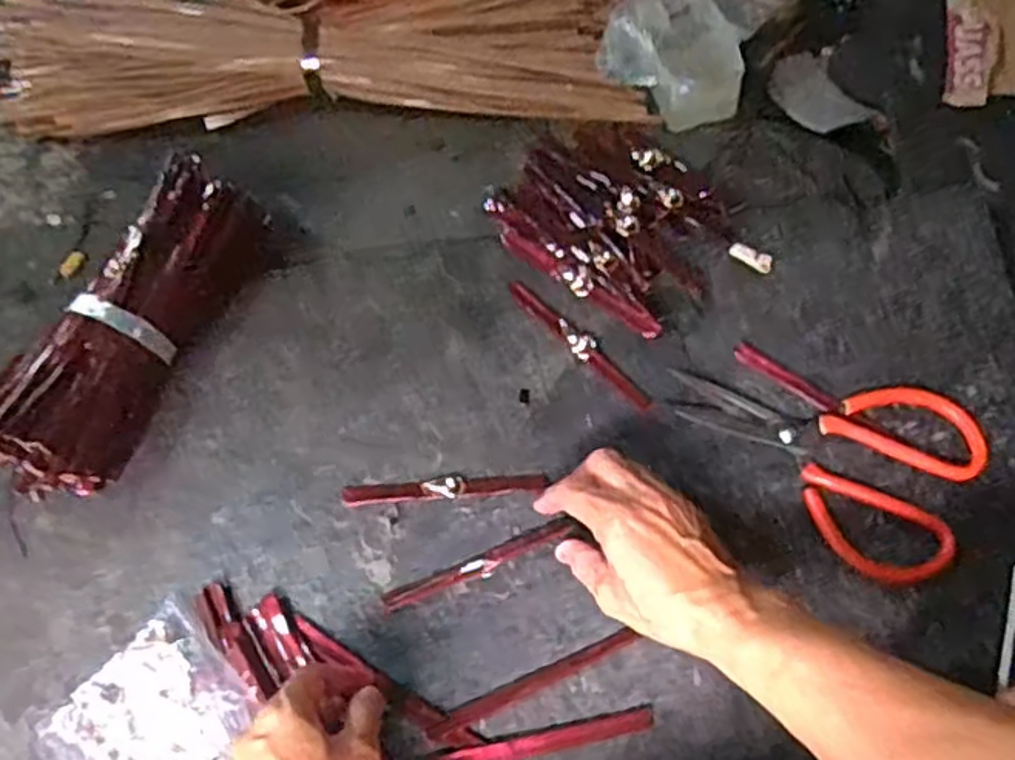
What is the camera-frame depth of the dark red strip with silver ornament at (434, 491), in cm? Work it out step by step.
Edges: (341, 494), (553, 479)
True size across the view ≈ 14.7 cm
Size in pixels = √((553 - 341)² + (494 - 479)²) = 213 px
Focal length ≈ 880 px
Distance from the camera = focal length · true size / size in pixels = 880 · 14.7 / 213 = 60.7 cm
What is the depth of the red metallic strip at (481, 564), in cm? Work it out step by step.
Edges: (386, 608), (577, 523)
True size across the view ≈ 14.1 cm
Size in pixels = √((577 - 386)² + (608 - 523)²) = 209 px
Distance from the camera = focal length · true size / size in pixels = 880 · 14.1 / 209 = 59.4 cm
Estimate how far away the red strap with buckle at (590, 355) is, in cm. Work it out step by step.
Edges: (516, 282), (649, 410)
True size across the view ≈ 13.5 cm
Size in pixels = √((649 - 516)² + (410 - 282)²) = 185 px
Distance from the camera = focal length · true size / size in pixels = 880 · 13.5 / 185 = 64.2 cm
